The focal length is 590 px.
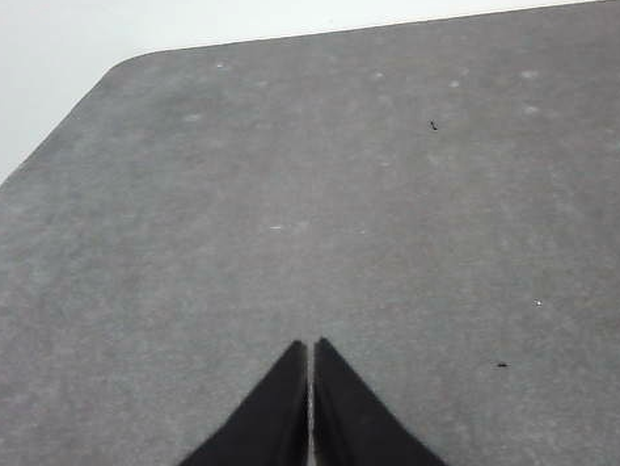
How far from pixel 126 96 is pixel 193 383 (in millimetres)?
410

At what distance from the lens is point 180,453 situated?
0.25 meters

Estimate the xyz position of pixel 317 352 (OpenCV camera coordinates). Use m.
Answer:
(0.002, 0.023, 0.116)

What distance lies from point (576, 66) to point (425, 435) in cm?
40.4

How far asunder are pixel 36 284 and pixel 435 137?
0.29 meters

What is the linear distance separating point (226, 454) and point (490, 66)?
52.9cm

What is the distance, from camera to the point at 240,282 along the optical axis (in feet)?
1.08

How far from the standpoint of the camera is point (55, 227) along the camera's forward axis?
403mm

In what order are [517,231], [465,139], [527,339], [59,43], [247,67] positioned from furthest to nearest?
[59,43], [247,67], [465,139], [517,231], [527,339]

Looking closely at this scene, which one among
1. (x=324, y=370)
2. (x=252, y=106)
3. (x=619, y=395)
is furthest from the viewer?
(x=252, y=106)

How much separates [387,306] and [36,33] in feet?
1.95

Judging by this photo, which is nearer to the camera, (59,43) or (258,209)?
(258,209)

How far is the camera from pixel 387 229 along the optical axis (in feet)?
1.17

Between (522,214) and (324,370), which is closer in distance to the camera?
(324,370)

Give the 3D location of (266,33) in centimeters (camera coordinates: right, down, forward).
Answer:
(-5.0, -23.2, 68.7)

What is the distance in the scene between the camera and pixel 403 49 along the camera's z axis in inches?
24.14

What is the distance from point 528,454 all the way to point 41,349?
0.768 ft

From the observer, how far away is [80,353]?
0.30 meters

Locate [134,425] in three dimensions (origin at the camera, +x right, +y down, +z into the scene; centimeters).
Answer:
(-7.6, 8.3, 26.1)

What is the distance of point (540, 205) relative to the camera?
0.36m

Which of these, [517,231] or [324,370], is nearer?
[324,370]

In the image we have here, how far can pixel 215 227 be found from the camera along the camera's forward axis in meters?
0.38

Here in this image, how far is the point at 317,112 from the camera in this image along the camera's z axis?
0.51m
